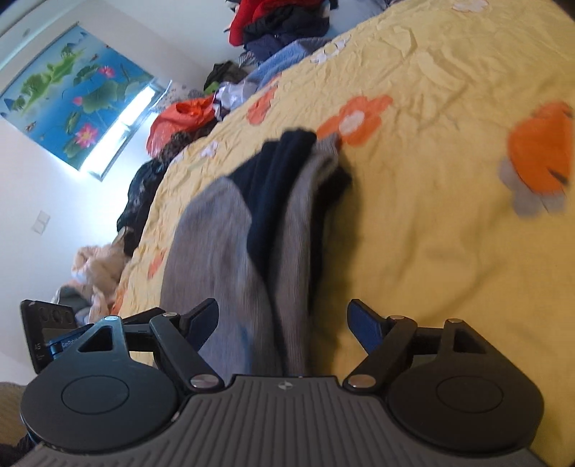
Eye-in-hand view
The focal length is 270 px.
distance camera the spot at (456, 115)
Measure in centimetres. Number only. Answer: 16
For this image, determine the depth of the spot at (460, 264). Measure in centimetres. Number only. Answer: 12
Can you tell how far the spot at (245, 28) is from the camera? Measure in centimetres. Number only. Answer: 132
